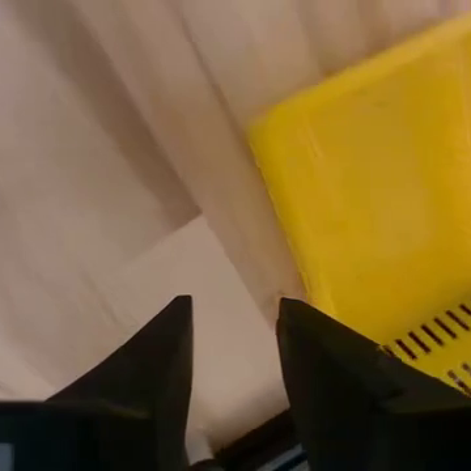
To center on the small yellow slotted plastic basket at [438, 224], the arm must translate right.
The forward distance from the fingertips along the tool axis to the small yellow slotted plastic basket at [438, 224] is 8 centimetres.
